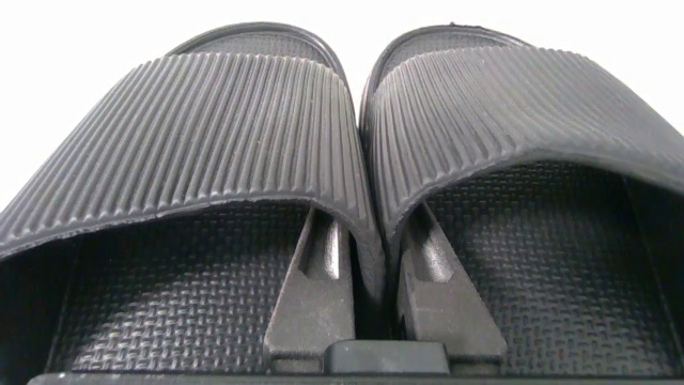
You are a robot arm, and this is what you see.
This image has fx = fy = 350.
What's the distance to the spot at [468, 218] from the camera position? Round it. 10 cm
